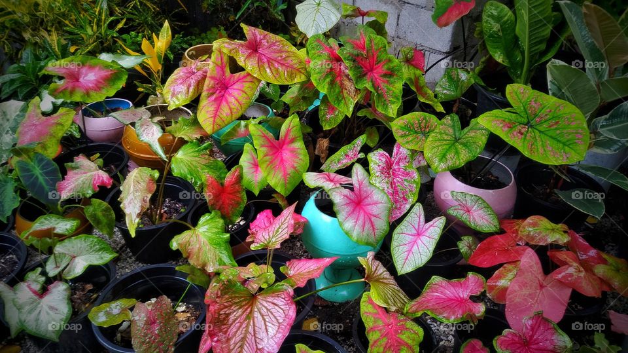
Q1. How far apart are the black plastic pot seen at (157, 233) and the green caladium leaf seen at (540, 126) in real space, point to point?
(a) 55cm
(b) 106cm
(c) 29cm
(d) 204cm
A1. b

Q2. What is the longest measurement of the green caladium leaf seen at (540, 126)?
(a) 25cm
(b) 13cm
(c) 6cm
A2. a

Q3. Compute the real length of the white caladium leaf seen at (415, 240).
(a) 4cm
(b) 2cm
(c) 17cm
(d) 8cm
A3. c

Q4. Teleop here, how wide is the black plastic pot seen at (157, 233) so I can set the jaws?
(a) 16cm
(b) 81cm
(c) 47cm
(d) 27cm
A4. d

